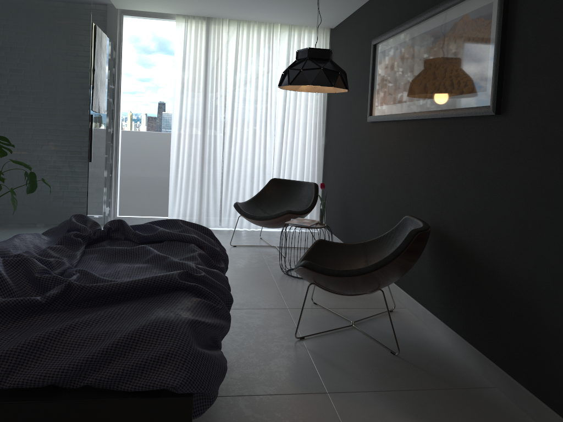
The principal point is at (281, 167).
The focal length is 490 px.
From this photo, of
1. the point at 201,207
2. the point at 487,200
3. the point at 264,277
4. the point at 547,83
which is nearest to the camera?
the point at 547,83

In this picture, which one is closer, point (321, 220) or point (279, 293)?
point (279, 293)

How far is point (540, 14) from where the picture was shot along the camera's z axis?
7.18 feet

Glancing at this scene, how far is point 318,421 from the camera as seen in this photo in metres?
2.01

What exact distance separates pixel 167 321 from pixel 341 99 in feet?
13.2

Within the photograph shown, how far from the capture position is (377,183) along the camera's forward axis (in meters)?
4.12

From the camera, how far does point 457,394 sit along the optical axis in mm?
2292

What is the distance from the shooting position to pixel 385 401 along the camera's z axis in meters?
2.19

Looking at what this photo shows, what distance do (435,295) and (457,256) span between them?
1.23 feet

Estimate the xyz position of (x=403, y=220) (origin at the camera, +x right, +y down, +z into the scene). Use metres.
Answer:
(0.81, 0.35, 3.23)

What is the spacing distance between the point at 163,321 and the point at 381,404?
44.3 inches

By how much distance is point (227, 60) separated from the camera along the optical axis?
5720 millimetres

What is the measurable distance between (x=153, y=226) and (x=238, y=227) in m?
3.24

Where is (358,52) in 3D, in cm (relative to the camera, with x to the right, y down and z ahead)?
(76, -114, 479)

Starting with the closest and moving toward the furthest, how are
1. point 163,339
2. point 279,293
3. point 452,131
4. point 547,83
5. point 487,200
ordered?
point 163,339 → point 547,83 → point 487,200 → point 452,131 → point 279,293

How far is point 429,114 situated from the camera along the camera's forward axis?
315cm

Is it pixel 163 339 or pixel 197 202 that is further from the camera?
pixel 197 202

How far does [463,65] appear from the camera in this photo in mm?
2810

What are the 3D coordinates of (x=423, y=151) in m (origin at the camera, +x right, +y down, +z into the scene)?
(0.96, -0.11, 3.30)

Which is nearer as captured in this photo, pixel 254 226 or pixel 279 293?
pixel 279 293

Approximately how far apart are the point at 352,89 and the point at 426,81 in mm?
1722

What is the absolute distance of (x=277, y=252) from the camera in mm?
4864

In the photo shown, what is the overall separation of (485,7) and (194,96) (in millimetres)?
3729
